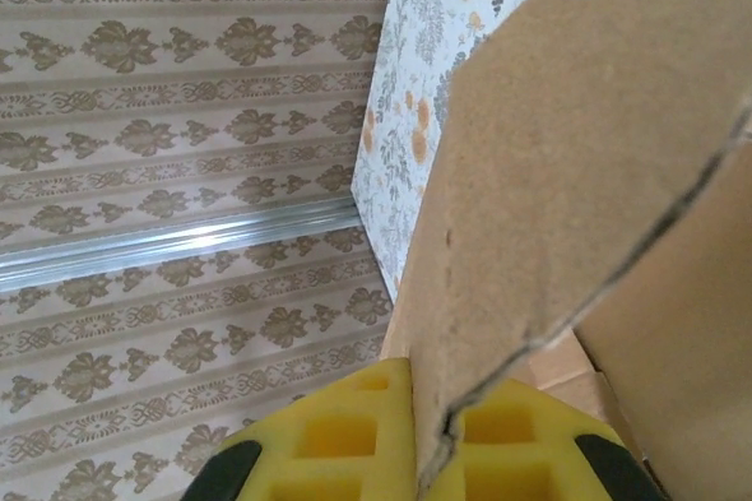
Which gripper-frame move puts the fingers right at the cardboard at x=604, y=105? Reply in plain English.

It's 0.021 metres to the right, 0.057 metres up and 0.013 metres back.

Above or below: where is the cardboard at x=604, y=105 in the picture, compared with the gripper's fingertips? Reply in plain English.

The cardboard at x=604, y=105 appears above the gripper's fingertips in the picture.

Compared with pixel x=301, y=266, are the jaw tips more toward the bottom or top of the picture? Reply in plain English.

The jaw tips are nearer the bottom of the picture than pixel x=301, y=266.

